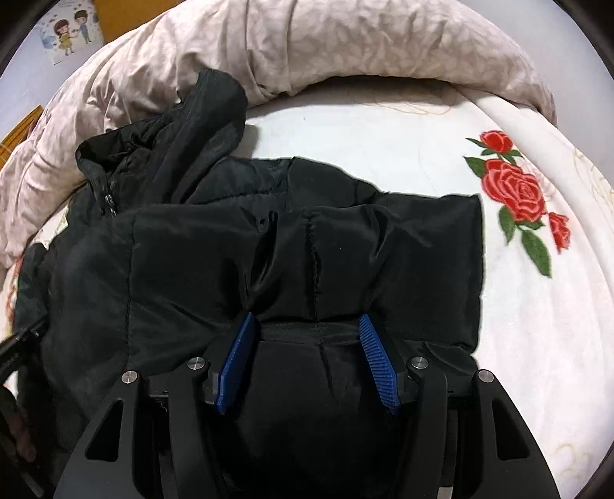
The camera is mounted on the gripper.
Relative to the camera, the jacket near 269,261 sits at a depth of 11.9 centimetres.
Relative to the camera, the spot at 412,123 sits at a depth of 24.9 centimetres.
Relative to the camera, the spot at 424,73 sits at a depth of 25.4 centimetres.
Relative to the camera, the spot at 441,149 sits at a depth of 21.3 centimetres.
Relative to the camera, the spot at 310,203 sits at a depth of 14.7 centimetres.
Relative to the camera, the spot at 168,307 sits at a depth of 11.2 centimetres.
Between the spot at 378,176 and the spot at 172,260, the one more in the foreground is the spot at 172,260.
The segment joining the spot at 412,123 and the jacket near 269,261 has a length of 26.0 centimetres.
